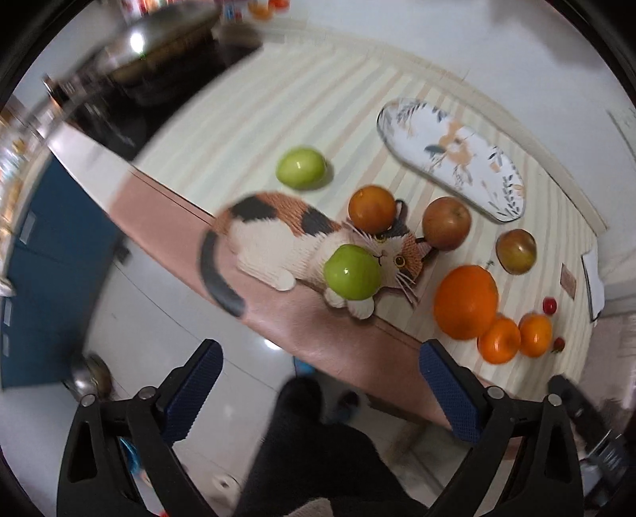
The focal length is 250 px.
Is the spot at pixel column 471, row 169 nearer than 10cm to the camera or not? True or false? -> False.
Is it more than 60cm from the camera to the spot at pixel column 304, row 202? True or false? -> False.
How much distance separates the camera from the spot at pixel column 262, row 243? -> About 27.8cm.
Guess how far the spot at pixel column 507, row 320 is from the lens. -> About 24.2cm.
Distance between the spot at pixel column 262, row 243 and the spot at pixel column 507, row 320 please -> About 32.5cm.
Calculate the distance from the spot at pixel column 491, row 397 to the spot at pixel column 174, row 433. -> About 11.4cm.
